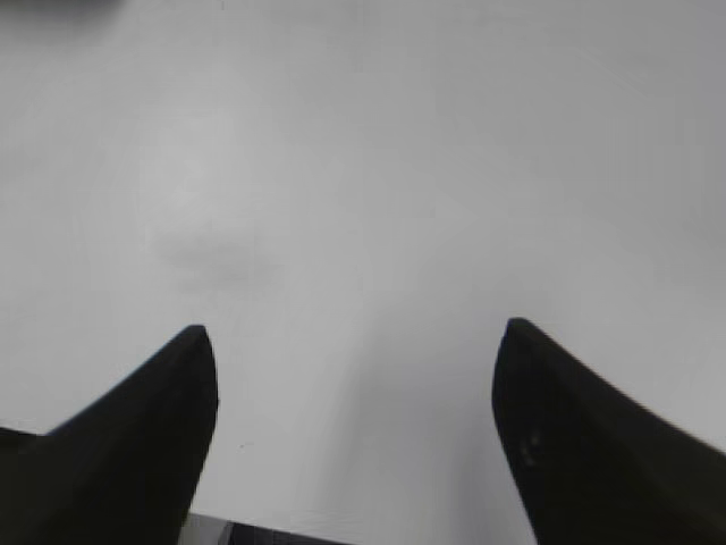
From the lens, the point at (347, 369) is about 32.9 cm away.
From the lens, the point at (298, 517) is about 32.2 cm away.
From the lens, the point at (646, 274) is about 34.4 cm away.
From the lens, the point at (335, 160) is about 33.5 cm away.
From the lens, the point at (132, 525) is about 7.8 cm away.
